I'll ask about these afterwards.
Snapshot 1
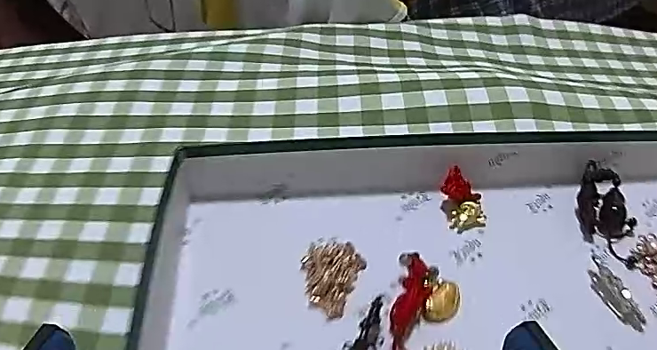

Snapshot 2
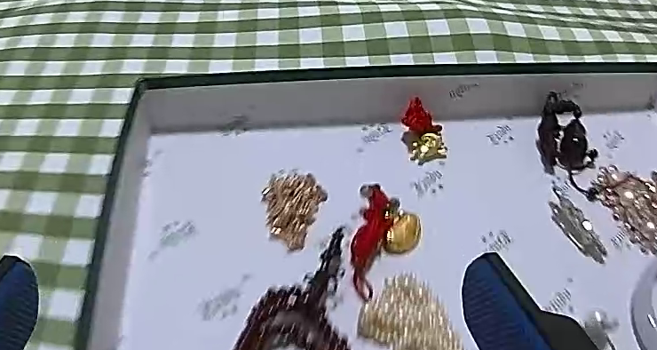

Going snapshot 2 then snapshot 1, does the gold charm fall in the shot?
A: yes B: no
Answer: A
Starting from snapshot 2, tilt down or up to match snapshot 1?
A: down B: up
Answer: B
